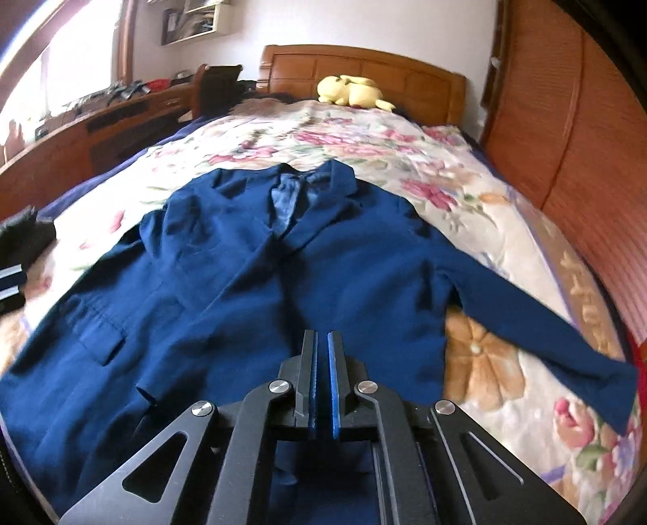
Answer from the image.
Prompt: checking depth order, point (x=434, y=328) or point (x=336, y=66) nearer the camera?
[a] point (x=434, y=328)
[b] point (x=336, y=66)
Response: a

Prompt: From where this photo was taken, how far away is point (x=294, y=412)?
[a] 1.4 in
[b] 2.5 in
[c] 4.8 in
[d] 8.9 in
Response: b

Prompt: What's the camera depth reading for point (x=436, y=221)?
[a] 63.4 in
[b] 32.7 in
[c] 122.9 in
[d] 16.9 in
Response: d

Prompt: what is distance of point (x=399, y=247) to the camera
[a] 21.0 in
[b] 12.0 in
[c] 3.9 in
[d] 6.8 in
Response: b

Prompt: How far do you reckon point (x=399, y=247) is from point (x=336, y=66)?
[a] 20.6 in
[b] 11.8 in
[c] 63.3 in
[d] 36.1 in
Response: c

